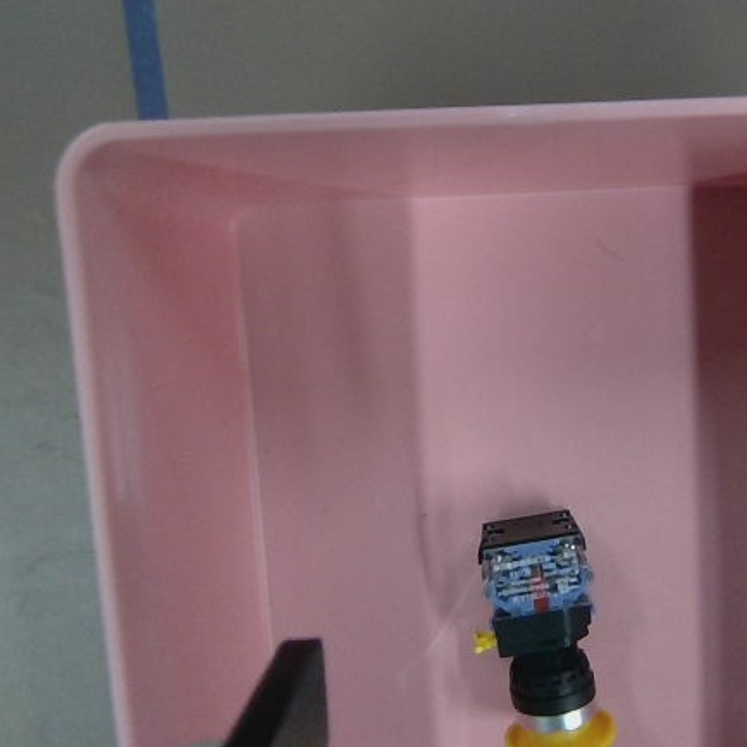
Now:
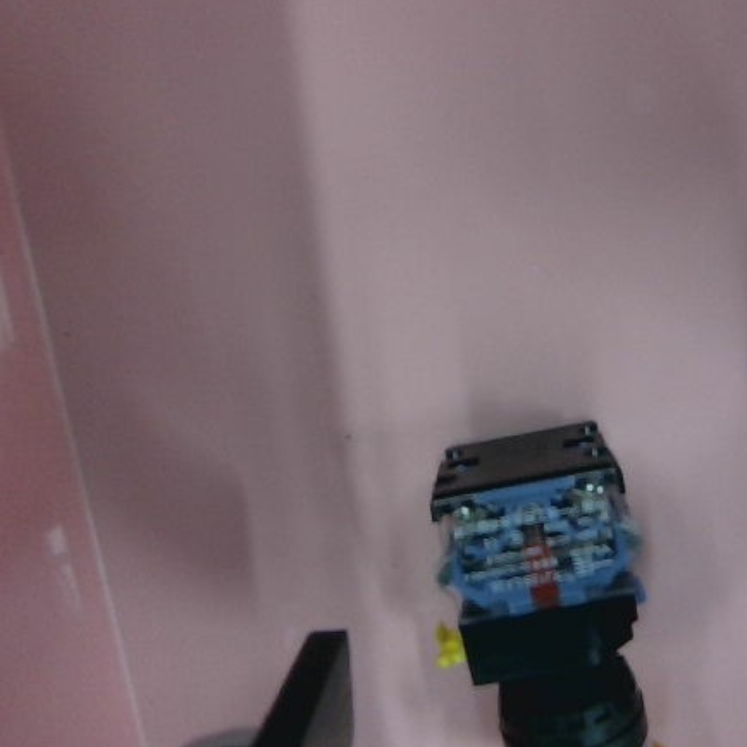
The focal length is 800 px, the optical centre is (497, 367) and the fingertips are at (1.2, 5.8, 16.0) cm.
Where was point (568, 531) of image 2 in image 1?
[555, 568]
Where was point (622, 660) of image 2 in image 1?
[581, 651]
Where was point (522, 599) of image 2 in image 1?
[529, 607]
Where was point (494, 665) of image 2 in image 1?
[512, 645]
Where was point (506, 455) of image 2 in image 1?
[520, 527]
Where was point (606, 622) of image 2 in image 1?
[574, 622]
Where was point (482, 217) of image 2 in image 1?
[511, 395]
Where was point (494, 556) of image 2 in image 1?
[515, 582]
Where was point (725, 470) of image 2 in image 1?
[642, 539]
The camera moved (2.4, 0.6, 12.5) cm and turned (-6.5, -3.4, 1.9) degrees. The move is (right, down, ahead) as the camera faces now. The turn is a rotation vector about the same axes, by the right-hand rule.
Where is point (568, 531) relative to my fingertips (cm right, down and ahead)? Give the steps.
In image 1: (555, 568)
Lens distortion: small
Corrected for the turn = (555, 568) rotated by (6.5, 3.4, -1.9) degrees = (606, 472)
Shift in y = 472 - 531 = -59 px
Pixels from centre = 472 - 367 = 105 px
Depth = (focal length × move down - pixels from centre × move ahead) / shift = (800 × 0.6 - 105 × 12.5) / (-59) = (480 - 1312.5) / (-59) = -832.5 / (-59) = 14.1 cm
Right of the camera = (x - centre x) × depth / focal length = (568 - 497) × 14.1 / 800 = 1.3 cm
Down from the camera = (y - centre y) × depth / focal length = (531 - 367) × 14.1 / 800 = 2.9 cm
From the fingertips = (right, down, depth) - fingertips = (1.3, 2.9, 14.1) - (1.2, 5.8, 16.0) = (0.1, -2.9, -1.9) cm
Between the fingers? no
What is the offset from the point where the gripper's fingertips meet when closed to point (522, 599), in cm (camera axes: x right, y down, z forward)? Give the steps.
In image 1: (529, 607)
Lens distortion: small
Corrected for the turn = (529, 607) rotated by (6.5, 3.4, -1.9) degrees = (582, 510)
Shift in y = 510 - 599 = -89 px
Pixels from centre = 510 - 367 = 143 px
Depth = (focal length × move down - pixels from centre × move ahead) / shift = (800 × 0.6 - 143 × 12.5) / (-89) = (480 - 1787.5) / (-89) = -1307.5 / (-89) = 14.7 cm
Right of the camera = (x - centre x) × depth / focal length = (522 - 497) × 14.7 / 800 = 0.5 cm
Down from the camera = (y - centre y) × depth / focal length = (599 - 367) × 14.7 / 800 = 4.3 cm
From the fingertips = (right, down, depth) - fingertips = (0.5, 4.3, 14.7) - (1.2, 5.8, 16.0) = (-0.7, -1.5, -1.3) cm
Between the fingers? maybe
